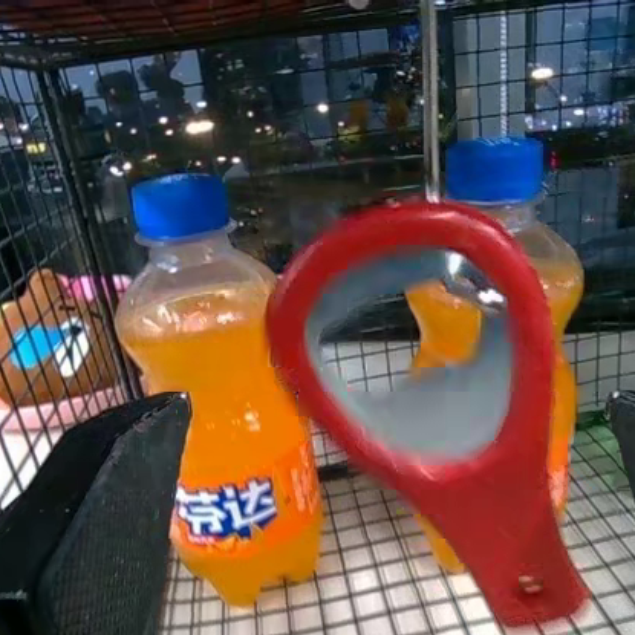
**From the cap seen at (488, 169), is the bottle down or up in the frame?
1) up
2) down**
2

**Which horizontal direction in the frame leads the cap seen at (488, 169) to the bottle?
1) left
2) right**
1

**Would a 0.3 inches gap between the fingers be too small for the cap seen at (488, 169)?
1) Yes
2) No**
1

